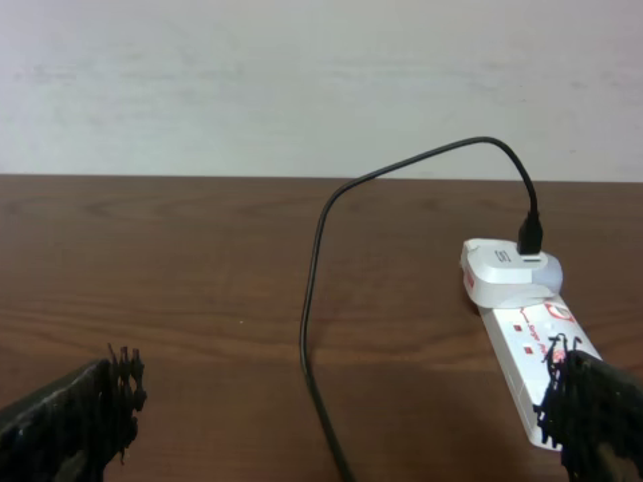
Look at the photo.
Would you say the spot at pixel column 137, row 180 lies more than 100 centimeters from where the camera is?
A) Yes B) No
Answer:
B
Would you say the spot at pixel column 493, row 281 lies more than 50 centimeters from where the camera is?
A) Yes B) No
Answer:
B
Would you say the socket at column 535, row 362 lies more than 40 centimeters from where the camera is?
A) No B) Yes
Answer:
A
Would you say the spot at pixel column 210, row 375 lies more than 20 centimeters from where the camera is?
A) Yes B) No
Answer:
A
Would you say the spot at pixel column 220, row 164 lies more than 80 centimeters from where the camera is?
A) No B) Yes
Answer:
A
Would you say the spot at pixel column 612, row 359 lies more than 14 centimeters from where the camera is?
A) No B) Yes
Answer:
B
